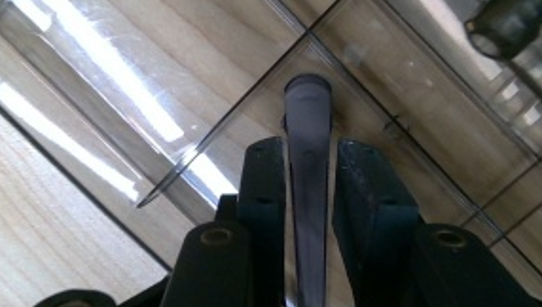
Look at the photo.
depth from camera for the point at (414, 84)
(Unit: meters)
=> 0.119 m
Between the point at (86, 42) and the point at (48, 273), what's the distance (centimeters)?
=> 7.6 cm
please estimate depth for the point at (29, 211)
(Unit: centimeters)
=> 13.4 cm
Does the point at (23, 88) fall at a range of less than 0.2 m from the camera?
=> yes
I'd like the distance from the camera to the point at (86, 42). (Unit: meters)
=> 0.124 m
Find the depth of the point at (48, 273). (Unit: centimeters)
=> 13.6 cm
